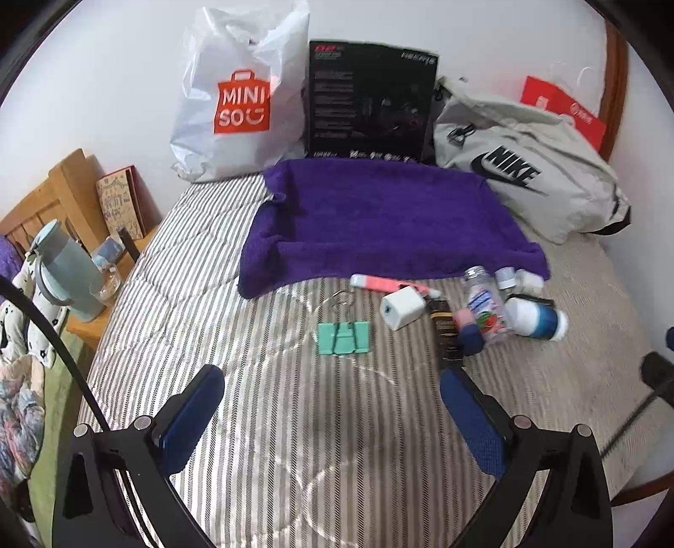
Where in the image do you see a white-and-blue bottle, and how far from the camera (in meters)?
[535, 323], 0.200 meters

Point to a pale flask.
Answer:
(69, 269)

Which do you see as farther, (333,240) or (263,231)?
(333,240)

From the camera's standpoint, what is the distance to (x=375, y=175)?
1.234ft

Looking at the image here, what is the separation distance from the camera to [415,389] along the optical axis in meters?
0.19

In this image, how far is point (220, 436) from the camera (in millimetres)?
166

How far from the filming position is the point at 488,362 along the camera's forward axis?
0.21m

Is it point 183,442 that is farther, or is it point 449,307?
point 449,307

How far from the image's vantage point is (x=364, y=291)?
256mm

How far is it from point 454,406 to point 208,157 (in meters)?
0.45

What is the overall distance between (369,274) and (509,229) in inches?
9.00

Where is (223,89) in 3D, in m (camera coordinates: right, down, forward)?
(-0.163, -0.299, 0.269)

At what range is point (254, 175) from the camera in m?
0.41

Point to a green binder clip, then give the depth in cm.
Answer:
[343, 334], 21.2 cm

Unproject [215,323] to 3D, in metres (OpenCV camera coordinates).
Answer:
(-0.113, 0.029, 0.229)

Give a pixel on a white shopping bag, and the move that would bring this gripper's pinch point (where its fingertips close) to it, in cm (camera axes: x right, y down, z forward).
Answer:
[240,97], offset (-13.3, -31.4, 14.5)

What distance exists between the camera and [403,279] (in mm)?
265

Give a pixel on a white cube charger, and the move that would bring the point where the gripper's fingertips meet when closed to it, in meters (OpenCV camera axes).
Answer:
[400,312], offset (0.057, -0.018, 0.082)

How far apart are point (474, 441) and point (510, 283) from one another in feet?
0.78

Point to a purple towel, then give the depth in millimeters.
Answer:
(378, 219), 322 millimeters

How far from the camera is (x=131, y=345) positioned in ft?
0.68

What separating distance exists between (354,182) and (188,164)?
289 millimetres

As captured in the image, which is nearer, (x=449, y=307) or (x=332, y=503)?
(x=332, y=503)
